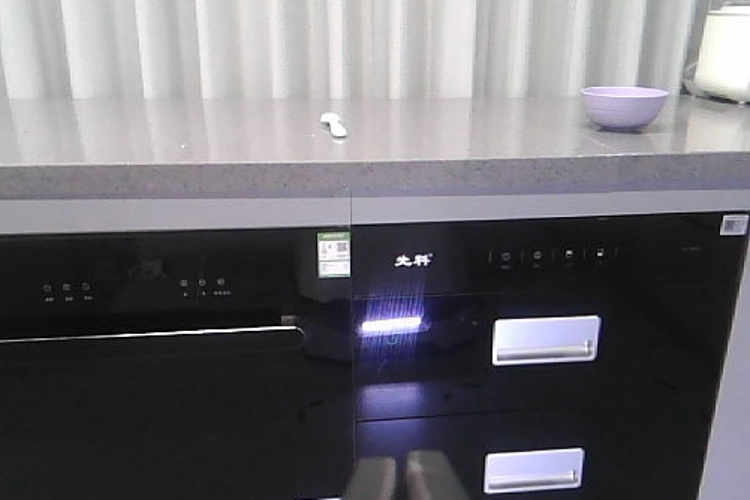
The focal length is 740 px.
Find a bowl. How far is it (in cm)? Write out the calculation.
Location: (625, 108)
Edge pixels: (584, 109), (660, 109)
Size in pixels = 660 - 584 = 76 px
Real size ≈ 11.4 cm
Distance from the camera = focal length * real size / size in pixels = 740 * 11.4 / 76 = 111.0 cm
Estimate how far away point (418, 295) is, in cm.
102.9
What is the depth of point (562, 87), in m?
1.571
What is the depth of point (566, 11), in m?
1.514
